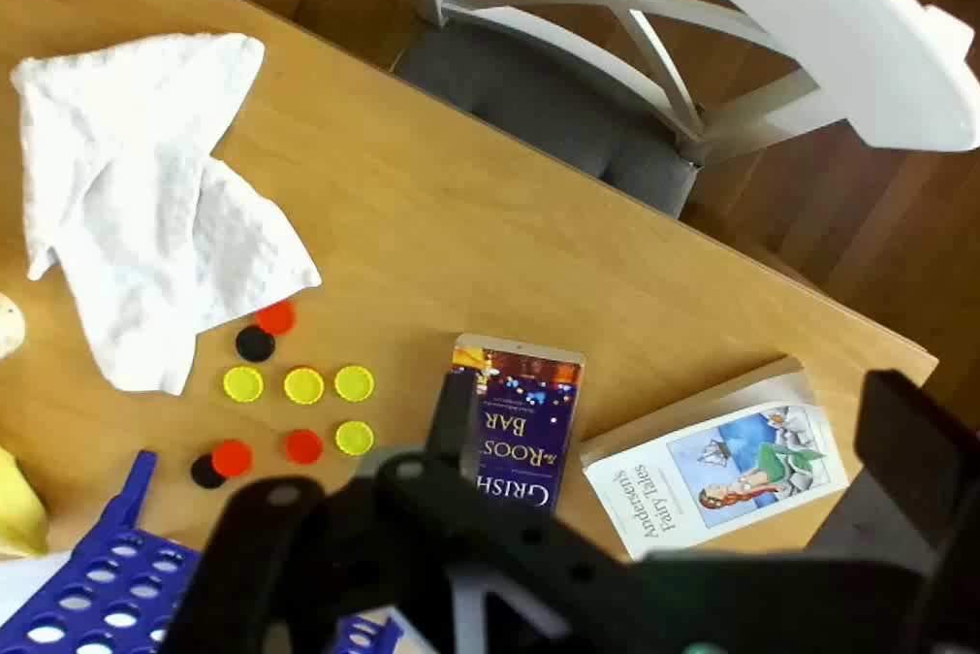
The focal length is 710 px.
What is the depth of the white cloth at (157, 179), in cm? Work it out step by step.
Real size ~ 25.8 cm
Edge pixels: (133, 41), (190, 366)
Size in the image = sqrt((190 - 133)**2 + (366 - 41)**2) = 330 px
Distance from the camera = focal length * real size / size in the image = 710 * 25.8 / 330 = 55.5 cm
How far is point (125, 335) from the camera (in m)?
0.587
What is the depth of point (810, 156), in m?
1.347
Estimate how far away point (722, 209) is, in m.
1.382
